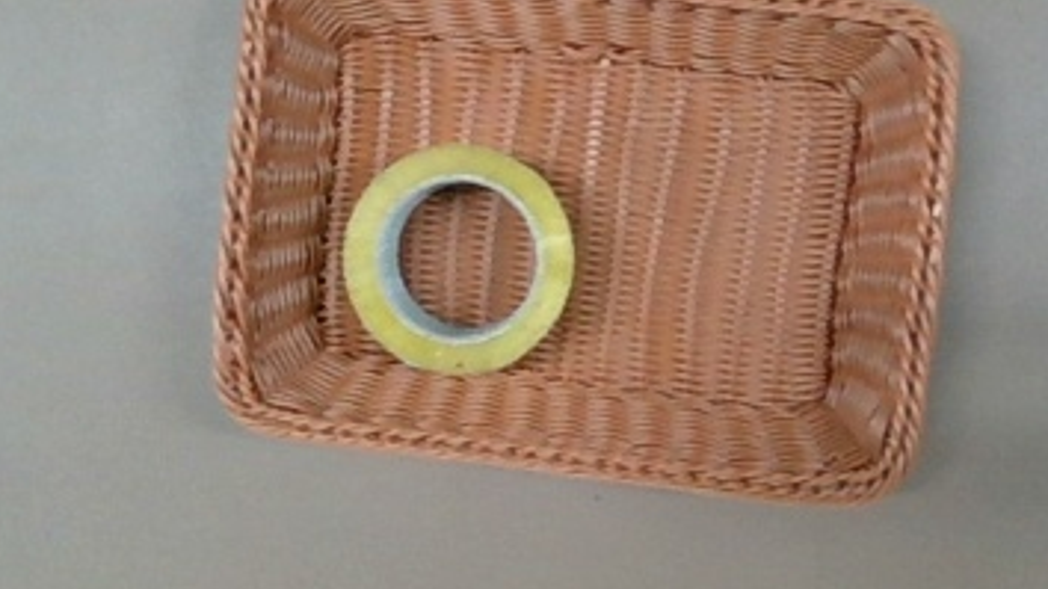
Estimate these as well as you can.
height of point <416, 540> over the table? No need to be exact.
0cm

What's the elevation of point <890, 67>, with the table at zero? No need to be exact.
4cm

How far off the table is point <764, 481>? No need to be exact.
6cm

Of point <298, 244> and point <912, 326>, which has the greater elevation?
point <912, 326>

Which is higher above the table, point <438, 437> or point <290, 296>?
point <438, 437>

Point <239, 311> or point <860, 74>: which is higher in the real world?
point <239, 311>

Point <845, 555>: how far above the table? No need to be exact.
0cm

